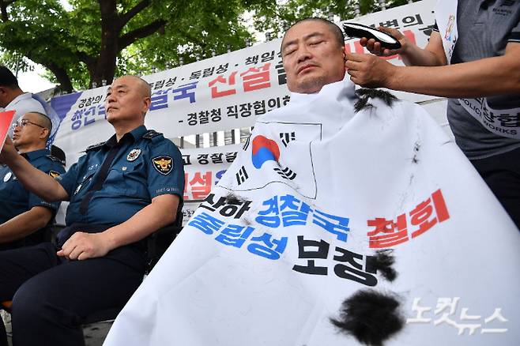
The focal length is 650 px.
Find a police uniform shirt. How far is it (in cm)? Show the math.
Location: (122, 178)
Edge pixels: (69, 204), (178, 151)
Size in pixels = √((178 − 69)² + (204 − 151)²) = 121 px
Real size ≈ 44.0 cm
Depth = focal length × real size / size in pixels = 650 × 44.0 / 121 = 236.4 cm
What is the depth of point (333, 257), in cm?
169.8
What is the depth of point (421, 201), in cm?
173.9
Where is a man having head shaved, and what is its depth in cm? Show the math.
Location: (313, 55)
Edge pixels: (305, 93), (320, 18)
Size in pixels = √((320 − 305)² + (93 − 18)²) = 76 px
Real size ≈ 27.2 cm
Depth = focal length × real size / size in pixels = 650 × 27.2 / 76 = 232.6 cm
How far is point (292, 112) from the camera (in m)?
2.088
